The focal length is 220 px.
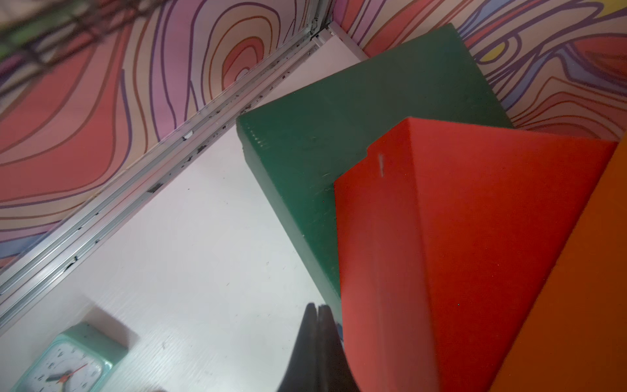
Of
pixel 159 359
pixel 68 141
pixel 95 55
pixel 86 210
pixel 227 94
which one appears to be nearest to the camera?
pixel 95 55

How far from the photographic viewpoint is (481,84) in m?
0.31

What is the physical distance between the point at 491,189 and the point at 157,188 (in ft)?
1.20

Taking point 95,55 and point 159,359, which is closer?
point 95,55

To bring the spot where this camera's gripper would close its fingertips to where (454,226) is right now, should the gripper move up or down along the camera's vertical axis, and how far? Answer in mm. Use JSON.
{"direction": "up", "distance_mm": 35}

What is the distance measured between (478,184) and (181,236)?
312mm

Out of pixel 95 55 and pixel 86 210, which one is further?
pixel 86 210

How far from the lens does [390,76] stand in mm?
268

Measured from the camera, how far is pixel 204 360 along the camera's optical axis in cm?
26.4

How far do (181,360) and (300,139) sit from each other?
0.28 meters

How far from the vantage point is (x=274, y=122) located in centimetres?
21.7

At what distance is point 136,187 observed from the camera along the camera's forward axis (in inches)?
12.10

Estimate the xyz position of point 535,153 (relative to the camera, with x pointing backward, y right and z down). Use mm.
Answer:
(-130, 131, -22)

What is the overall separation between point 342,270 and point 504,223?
123mm

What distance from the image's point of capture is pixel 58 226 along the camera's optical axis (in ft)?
0.92

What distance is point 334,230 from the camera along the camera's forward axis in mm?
213

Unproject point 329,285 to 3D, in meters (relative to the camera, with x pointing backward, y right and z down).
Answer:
(-0.206, 0.014, 0.081)

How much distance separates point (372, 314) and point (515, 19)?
38.8cm

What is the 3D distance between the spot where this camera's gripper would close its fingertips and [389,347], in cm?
5.9

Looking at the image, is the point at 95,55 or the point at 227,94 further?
the point at 227,94

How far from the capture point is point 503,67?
12.68 inches

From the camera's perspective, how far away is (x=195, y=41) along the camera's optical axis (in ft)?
0.87

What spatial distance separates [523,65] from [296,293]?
1.436ft

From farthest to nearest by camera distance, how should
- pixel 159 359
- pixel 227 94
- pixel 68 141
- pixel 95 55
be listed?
pixel 227 94, pixel 159 359, pixel 68 141, pixel 95 55

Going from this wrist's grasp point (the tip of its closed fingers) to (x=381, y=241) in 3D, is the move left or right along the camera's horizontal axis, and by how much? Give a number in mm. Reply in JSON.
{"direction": "right", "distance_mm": 40}

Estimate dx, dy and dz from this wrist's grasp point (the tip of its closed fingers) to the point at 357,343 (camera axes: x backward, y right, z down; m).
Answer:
(-0.069, 0.032, 0.055)

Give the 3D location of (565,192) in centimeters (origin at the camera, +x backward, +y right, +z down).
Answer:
(-12.9, 14.8, 0.0)
